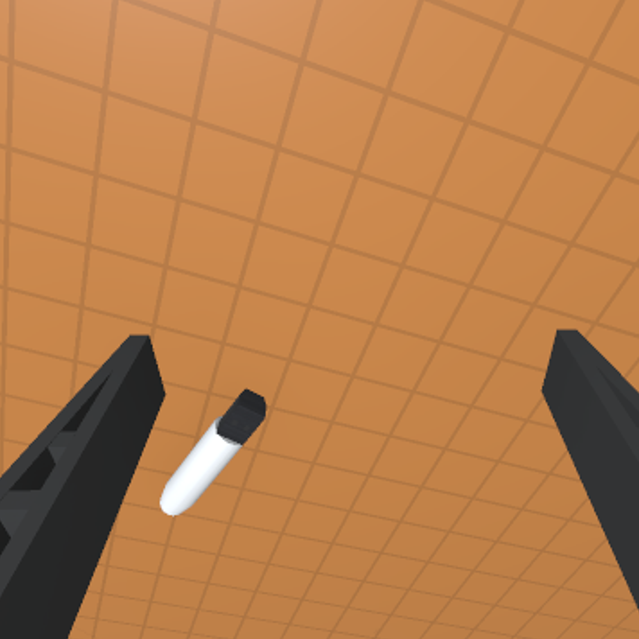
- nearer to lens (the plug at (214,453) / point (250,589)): the plug at (214,453)
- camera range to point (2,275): 0.120 m
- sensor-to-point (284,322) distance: 0.126 m
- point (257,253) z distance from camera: 0.115 m
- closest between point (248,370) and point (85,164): point (85,164)
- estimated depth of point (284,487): 0.160 m
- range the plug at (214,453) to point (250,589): 0.081 m
